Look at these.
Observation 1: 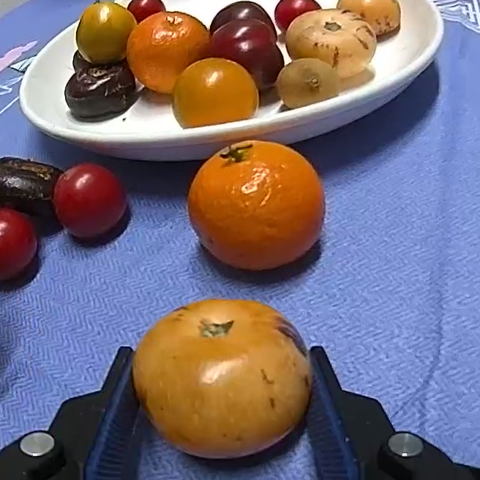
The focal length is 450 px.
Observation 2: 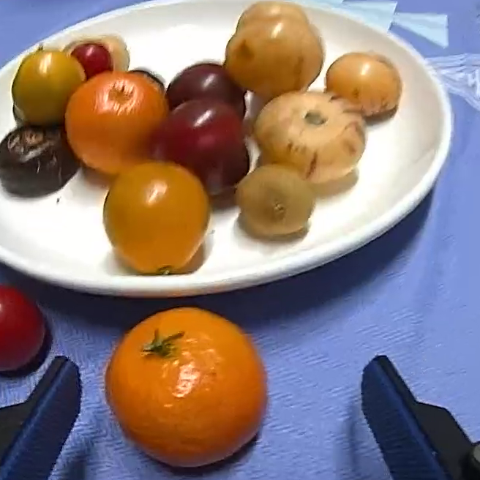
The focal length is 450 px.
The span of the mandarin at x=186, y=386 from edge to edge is four centimetres.
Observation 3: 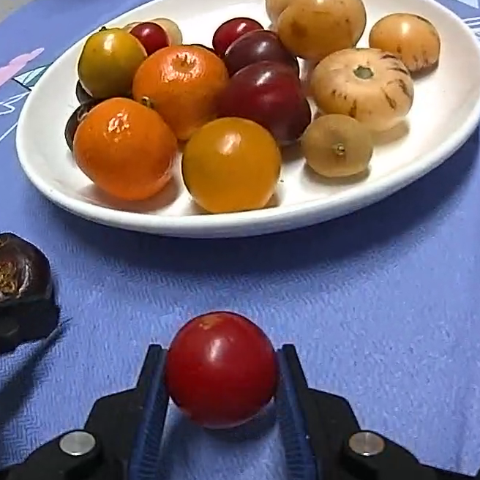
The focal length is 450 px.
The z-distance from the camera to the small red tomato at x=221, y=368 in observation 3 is ten centimetres.
